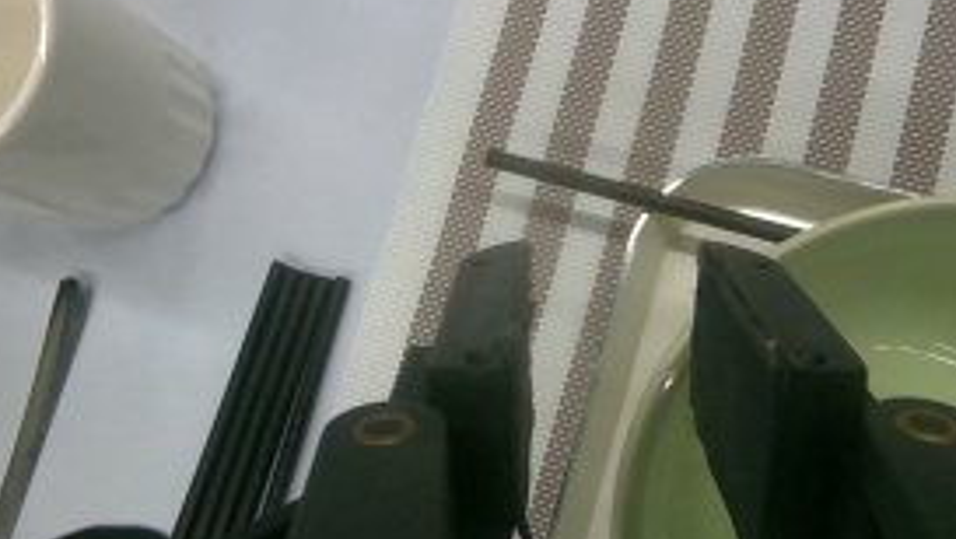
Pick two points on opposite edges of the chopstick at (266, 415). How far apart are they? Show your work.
Physical size ≈ 2.4 cm
Edge pixels: (225, 401), (304, 429)
Size in the image = √((304 − 225)² + (429 − 401)²) = 84 px
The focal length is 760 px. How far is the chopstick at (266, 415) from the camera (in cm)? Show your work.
Distance from the camera = focal length × physical size / size in the image = 760 × 2.4 / 84 = 21.7 cm
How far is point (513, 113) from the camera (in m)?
0.215
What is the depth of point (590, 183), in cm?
18.4
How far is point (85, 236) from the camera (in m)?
0.228
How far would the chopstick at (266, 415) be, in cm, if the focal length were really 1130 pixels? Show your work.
Distance from the camera = focal length × physical size / size in the image = 1130 × 2.4 / 84 = 32.3 cm
